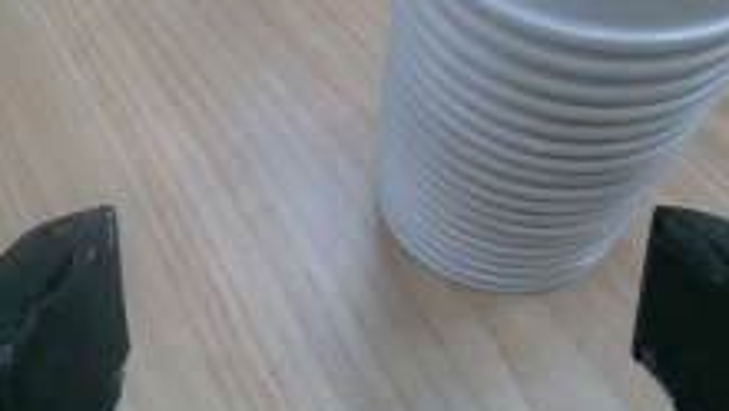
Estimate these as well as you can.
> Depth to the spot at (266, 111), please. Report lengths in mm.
The depth is 226 millimeters.
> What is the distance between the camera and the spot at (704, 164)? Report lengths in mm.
It's roughly 221 millimeters from the lens.
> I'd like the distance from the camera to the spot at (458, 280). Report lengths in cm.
Roughly 19.5 centimeters from the viewpoint.
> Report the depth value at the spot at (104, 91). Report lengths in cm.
The spot at (104, 91) sits about 22.8 centimeters away.
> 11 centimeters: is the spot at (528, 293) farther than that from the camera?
Yes.
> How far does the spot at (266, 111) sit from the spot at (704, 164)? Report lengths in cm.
13.3 centimeters
